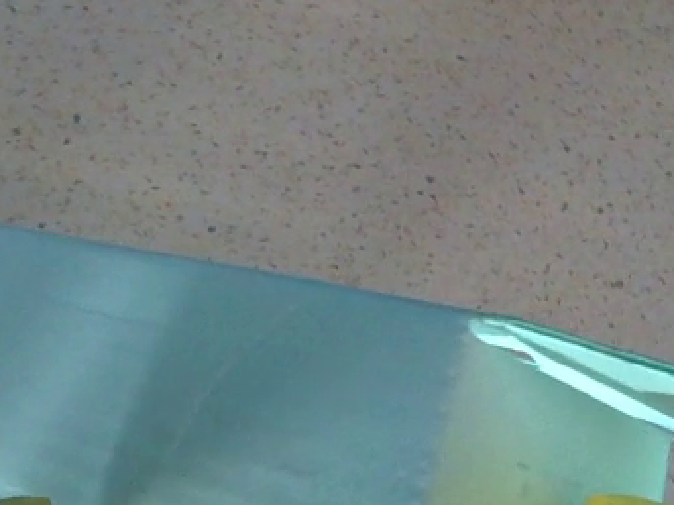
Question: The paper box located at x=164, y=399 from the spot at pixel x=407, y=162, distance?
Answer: Around 30 cm.

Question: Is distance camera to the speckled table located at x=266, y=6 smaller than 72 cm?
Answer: Yes.

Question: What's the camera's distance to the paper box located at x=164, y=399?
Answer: Around 10 cm.

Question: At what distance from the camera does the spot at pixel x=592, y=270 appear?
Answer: Around 39 cm.

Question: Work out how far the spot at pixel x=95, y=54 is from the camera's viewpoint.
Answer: Around 36 cm.

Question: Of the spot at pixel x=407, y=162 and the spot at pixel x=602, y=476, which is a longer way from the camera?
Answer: The spot at pixel x=407, y=162.

